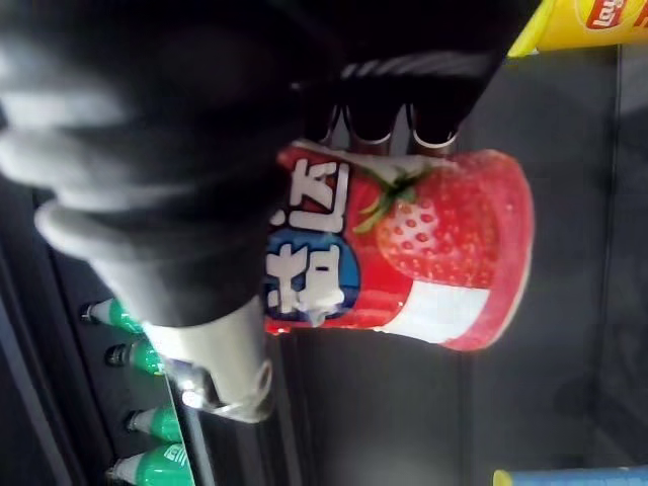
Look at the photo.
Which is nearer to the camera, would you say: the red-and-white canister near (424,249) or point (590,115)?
Should be the red-and-white canister near (424,249).
